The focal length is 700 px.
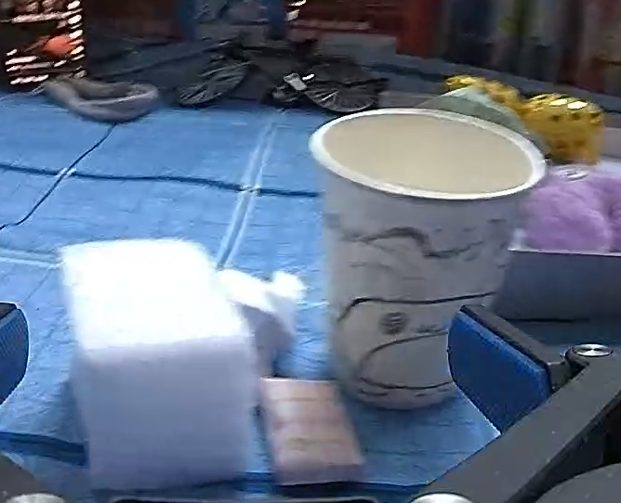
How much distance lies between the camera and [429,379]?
0.239 meters

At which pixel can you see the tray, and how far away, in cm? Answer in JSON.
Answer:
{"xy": [600, 277], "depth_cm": 28.2}

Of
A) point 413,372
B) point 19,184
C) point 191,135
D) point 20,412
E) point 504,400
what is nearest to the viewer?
point 504,400

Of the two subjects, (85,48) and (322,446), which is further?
(85,48)

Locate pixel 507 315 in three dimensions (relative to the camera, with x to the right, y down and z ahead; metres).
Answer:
(0.085, 0.030, 0.293)

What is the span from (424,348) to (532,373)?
122mm

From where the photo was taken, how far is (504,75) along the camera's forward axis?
1.993 feet

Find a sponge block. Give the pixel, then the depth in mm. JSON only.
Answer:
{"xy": [159, 356], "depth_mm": 174}

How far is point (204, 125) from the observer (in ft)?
1.535

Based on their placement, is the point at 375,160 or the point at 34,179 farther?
the point at 34,179

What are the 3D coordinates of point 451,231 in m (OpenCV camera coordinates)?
(0.041, -0.005, 0.201)

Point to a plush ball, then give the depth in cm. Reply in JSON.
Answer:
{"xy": [590, 209], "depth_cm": 33.4}

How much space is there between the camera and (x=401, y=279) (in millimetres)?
213

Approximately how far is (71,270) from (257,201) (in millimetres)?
191

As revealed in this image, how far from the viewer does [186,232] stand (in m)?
0.343

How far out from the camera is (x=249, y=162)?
41.9cm

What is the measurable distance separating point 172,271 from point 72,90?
374 millimetres

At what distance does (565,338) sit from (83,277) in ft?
0.651

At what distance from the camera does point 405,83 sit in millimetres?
598

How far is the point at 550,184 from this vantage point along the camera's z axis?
0.350m
